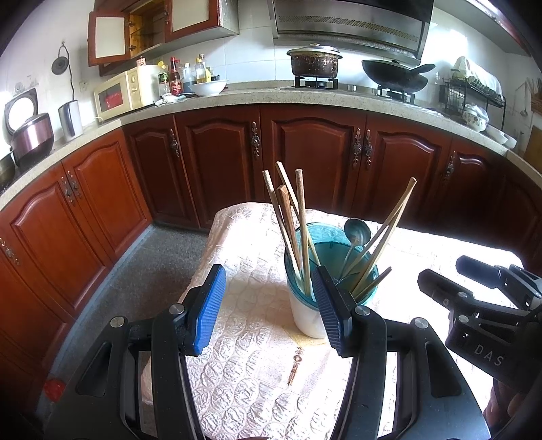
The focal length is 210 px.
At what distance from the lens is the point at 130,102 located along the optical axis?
929 millimetres

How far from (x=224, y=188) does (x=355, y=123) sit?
0.65 m

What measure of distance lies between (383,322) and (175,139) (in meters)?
1.02

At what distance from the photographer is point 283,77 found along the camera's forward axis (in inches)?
41.43

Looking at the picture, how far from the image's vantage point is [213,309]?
3.75 inches

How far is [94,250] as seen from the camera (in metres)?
0.81

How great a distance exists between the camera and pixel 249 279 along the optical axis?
1.199 ft

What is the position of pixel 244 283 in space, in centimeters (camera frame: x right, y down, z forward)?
(-4.2, 11.0, 35.9)

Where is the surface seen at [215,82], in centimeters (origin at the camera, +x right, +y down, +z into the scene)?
(-23.6, -62.0, 76.1)

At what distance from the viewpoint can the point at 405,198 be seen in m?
0.21

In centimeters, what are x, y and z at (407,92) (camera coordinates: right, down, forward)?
(66.6, -61.7, 68.8)

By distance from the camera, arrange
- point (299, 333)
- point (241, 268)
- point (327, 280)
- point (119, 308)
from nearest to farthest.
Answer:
point (327, 280), point (299, 333), point (241, 268), point (119, 308)

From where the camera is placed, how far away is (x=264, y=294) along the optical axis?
341mm

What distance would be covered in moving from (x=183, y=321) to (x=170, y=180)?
109.2 cm

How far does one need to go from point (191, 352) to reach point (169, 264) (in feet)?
3.84

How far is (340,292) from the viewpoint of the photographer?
93 millimetres

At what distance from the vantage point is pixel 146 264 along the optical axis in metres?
1.08

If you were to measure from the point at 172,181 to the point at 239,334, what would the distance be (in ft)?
3.13

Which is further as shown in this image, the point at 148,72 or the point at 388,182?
the point at 148,72

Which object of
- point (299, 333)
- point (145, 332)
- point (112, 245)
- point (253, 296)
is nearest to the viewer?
point (145, 332)

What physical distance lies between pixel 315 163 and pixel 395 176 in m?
0.35

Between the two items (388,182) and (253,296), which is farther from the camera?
(388,182)

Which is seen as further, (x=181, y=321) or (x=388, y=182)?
(x=388, y=182)
